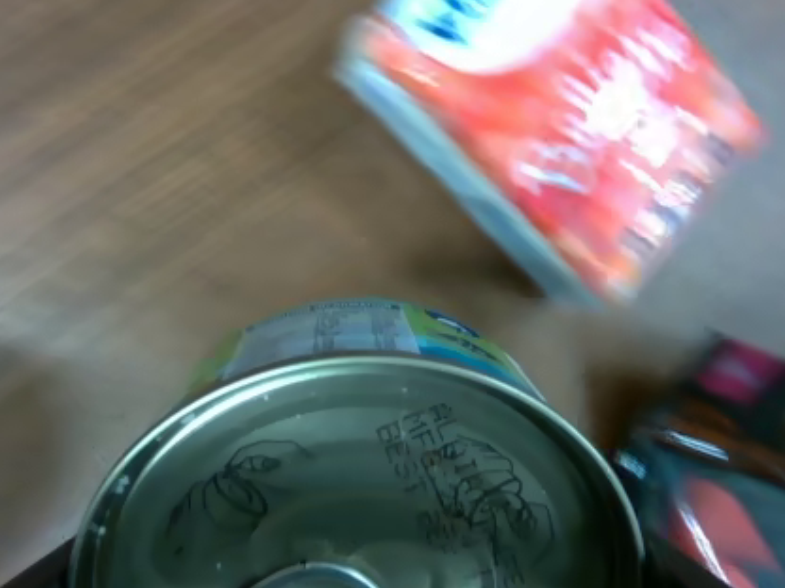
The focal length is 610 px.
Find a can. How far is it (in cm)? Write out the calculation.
Location: (357, 506)
Endpoints: (100, 487), (621, 487)
Size in the image = 621 - 100 = 521 px
True size ≈ 6.2 cm
Depth = focal length × true size / size in the image = 610 × 6.2 / 521 = 7.3 cm
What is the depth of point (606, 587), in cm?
7.7
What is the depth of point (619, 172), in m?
0.117
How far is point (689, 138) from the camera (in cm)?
11.9
